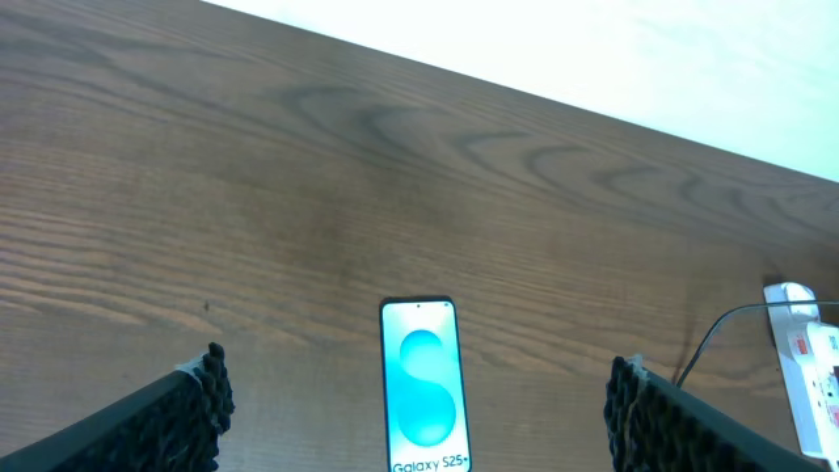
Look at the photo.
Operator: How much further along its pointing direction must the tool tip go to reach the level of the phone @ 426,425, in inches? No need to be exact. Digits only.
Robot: 8
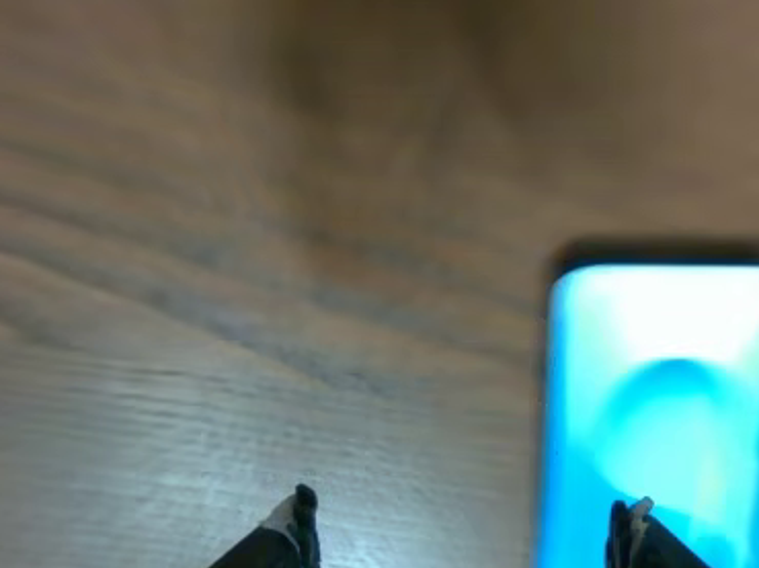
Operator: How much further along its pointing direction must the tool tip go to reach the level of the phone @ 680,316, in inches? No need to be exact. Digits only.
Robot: 4
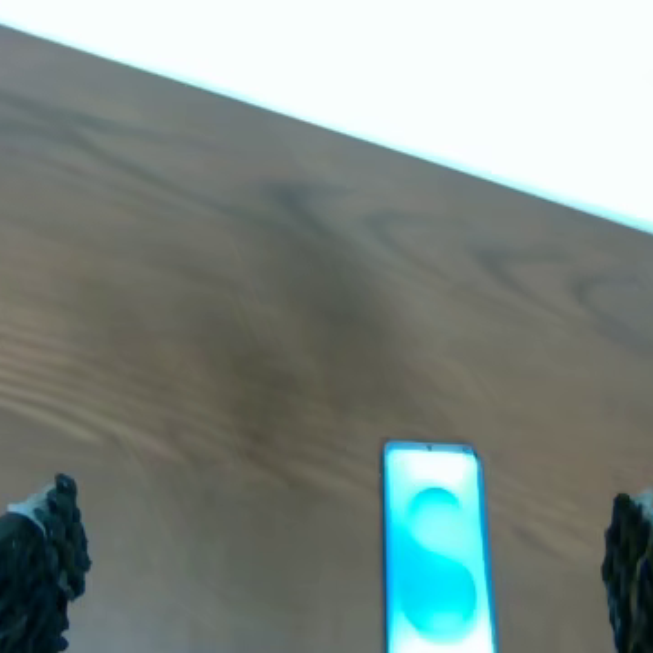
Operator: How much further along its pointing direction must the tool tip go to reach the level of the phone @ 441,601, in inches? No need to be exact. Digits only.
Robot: 8
